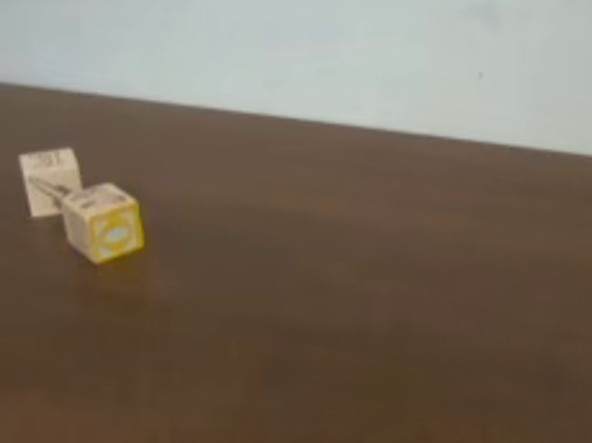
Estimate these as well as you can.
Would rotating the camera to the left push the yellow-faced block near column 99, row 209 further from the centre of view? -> no
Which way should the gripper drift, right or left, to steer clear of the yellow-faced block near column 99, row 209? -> right
